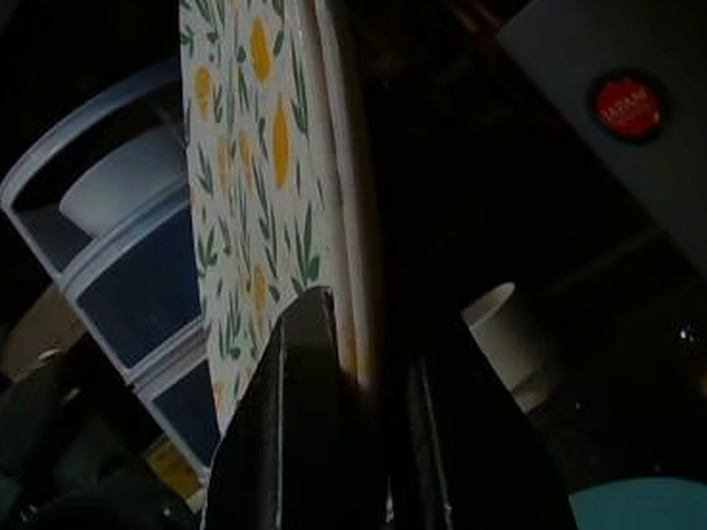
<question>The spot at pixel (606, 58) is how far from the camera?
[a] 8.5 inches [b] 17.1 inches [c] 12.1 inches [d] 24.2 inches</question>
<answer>[b] 17.1 inches</answer>
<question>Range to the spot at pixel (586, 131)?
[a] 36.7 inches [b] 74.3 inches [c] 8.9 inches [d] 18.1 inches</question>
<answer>[d] 18.1 inches</answer>
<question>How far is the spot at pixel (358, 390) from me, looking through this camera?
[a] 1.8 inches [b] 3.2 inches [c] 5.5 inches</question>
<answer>[b] 3.2 inches</answer>
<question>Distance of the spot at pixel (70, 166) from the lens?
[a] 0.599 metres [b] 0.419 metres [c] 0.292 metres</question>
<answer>[a] 0.599 metres</answer>
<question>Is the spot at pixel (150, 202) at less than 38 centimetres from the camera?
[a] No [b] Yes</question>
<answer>[a] No</answer>
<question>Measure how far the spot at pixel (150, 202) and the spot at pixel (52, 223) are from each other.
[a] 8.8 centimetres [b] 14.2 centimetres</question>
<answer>[a] 8.8 centimetres</answer>
